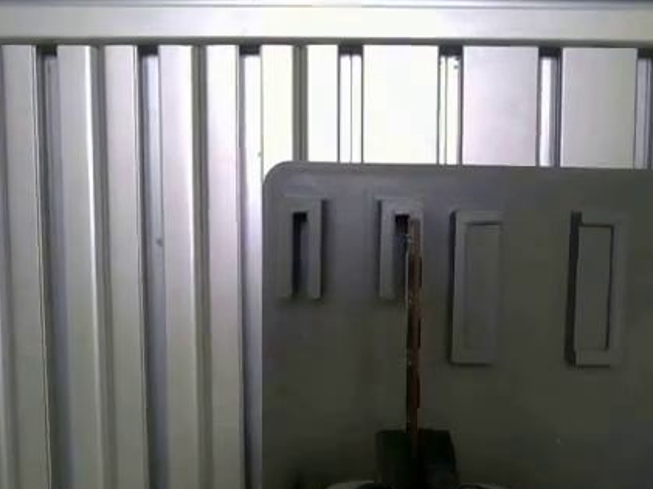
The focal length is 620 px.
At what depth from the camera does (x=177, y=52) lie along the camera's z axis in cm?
24.4

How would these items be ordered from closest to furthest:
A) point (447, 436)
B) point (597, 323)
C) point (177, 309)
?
1. point (447, 436)
2. point (597, 323)
3. point (177, 309)

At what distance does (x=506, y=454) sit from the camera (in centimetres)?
23.6

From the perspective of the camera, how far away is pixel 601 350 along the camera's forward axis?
225 millimetres

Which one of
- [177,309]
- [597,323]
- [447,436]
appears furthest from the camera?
[177,309]

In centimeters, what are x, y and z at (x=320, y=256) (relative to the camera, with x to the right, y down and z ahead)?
(-0.2, 0.4, 21.7)

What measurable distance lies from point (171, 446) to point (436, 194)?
0.15 m

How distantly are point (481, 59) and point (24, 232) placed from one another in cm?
19.3

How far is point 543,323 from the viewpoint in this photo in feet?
0.77

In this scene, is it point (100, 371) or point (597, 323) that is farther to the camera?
point (100, 371)

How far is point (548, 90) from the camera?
240mm

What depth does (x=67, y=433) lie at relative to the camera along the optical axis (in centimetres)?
25.2

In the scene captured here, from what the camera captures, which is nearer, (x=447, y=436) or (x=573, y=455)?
(x=447, y=436)

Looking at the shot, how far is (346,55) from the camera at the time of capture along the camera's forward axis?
244mm

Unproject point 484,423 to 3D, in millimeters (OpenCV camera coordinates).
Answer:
(63, 70, 236)

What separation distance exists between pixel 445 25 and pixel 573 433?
0.552ft

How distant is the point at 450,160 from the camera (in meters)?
0.24

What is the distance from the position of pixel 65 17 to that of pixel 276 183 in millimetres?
105

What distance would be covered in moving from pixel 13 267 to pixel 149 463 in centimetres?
9.6

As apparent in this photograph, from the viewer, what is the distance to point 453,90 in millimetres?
241

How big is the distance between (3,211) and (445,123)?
0.586 feet

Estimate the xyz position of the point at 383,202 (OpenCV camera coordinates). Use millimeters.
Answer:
(21, -15, 218)

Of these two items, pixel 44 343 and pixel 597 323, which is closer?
pixel 597 323
